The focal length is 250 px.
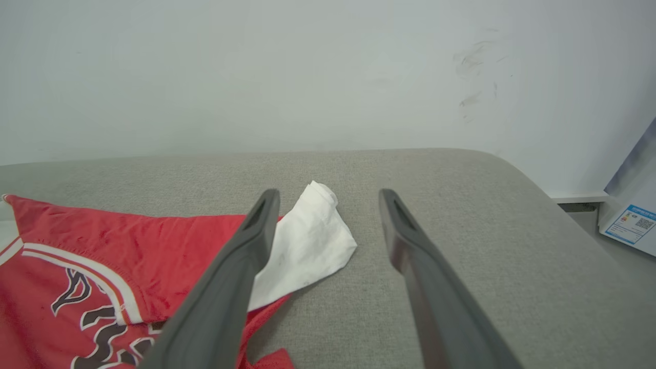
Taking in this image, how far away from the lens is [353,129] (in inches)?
23.82

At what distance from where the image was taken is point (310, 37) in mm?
491

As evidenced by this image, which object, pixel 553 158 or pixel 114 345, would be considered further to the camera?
pixel 553 158

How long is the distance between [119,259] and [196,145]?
0.454 metres

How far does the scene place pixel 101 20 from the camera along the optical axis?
0.467 metres

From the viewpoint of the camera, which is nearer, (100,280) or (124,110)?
(100,280)

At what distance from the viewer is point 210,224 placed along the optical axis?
0.253 m

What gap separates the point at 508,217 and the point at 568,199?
0.690 meters

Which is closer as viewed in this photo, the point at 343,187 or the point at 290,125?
the point at 343,187

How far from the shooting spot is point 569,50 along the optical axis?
498 millimetres

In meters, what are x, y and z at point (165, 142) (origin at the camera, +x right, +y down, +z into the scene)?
(-0.409, -0.101, 0.622)

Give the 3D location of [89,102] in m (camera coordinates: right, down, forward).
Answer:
(-0.558, -0.188, 0.562)

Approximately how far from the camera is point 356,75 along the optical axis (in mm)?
533

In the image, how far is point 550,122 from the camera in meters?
0.592

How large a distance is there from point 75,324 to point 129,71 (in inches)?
21.41

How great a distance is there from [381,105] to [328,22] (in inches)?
8.04

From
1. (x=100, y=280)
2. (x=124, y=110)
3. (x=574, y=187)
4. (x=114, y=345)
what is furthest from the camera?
(x=574, y=187)

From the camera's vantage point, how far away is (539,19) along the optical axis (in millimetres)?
467

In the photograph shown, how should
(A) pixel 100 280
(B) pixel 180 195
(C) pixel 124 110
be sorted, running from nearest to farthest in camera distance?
(A) pixel 100 280
(B) pixel 180 195
(C) pixel 124 110

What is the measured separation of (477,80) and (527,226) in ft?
1.284

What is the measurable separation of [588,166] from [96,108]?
51.11 inches

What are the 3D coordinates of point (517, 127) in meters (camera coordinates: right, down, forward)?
(0.472, -0.136, 0.601)

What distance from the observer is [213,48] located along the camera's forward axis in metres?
0.501
